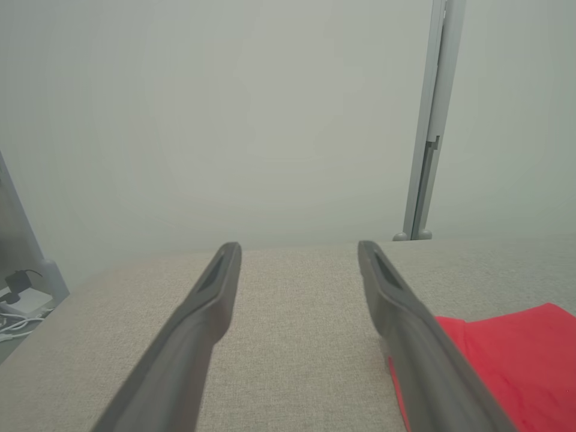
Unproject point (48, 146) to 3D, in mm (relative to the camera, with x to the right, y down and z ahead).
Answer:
(-533, -155, 674)

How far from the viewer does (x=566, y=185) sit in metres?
0.769

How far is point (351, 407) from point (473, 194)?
29.67 inches

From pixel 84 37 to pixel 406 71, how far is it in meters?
0.675

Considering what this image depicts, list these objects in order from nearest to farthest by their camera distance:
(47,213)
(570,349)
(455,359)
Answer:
(455,359) → (570,349) → (47,213)

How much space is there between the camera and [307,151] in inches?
28.20

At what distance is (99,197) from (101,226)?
78 mm

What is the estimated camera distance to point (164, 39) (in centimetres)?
60.5

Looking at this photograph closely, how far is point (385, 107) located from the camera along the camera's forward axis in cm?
68.8

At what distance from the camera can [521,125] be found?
71.0cm

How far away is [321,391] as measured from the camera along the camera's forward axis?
251mm

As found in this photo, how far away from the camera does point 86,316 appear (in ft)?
1.263

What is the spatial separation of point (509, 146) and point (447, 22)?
0.351m

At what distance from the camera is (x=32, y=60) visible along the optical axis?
0.604 metres

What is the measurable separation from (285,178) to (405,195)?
1.073 feet

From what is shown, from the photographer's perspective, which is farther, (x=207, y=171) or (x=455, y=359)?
(x=207, y=171)

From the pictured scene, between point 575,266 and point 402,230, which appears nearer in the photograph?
point 575,266

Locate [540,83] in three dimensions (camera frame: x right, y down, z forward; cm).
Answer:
(61.9, -32.8, 67.1)

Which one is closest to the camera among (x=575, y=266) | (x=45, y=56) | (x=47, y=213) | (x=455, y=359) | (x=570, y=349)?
(x=455, y=359)

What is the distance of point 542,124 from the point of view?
0.708 metres

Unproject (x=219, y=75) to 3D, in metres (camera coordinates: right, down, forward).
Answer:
(-0.144, -0.300, 0.641)

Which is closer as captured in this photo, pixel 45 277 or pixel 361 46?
pixel 361 46

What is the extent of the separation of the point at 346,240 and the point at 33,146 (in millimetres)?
782
